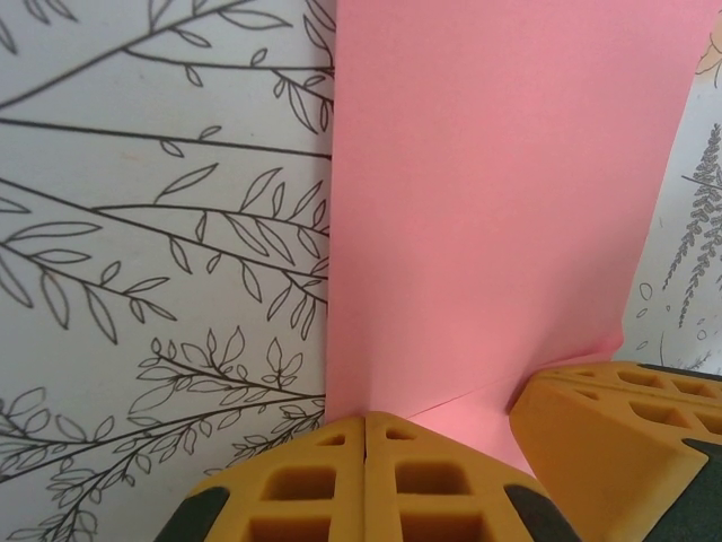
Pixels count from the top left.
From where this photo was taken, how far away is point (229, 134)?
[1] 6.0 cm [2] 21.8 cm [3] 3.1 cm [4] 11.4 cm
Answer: [1]
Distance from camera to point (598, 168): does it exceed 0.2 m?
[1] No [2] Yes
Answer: [1]
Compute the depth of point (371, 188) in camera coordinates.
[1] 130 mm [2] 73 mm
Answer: [2]
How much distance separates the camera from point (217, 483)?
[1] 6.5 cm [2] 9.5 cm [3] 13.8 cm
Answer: [1]
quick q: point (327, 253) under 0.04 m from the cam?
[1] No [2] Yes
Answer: [1]
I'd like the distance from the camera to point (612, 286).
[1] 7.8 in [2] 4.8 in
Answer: [2]
